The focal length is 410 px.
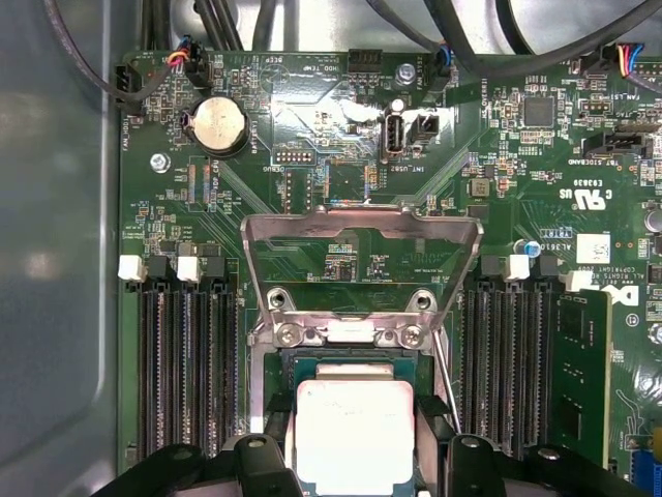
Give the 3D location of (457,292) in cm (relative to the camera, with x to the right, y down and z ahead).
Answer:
(4.9, 1.5, 15.9)

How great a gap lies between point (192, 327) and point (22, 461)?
62mm

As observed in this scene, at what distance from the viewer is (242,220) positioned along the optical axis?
0.159 m

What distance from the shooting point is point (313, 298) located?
15.9 centimetres

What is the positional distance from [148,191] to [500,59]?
0.476 ft

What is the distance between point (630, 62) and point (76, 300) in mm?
207

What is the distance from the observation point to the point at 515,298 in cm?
15.4

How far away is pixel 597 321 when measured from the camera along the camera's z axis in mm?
130

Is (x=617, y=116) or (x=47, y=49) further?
(x=617, y=116)

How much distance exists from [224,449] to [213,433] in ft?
0.198

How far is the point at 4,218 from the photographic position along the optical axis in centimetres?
10.7

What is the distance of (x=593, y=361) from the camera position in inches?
5.18

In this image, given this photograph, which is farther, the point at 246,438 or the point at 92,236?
the point at 92,236

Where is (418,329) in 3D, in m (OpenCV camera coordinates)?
(0.033, 0.029, 0.154)

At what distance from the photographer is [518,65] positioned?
15.1cm

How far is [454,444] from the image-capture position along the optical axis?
0.332 feet

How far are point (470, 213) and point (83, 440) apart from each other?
0.164m

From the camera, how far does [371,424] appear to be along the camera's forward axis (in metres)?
0.142

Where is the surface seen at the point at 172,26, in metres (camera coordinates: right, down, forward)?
(-0.068, -0.098, 0.174)

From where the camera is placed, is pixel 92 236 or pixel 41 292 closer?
pixel 41 292

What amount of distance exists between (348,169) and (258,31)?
7.3cm
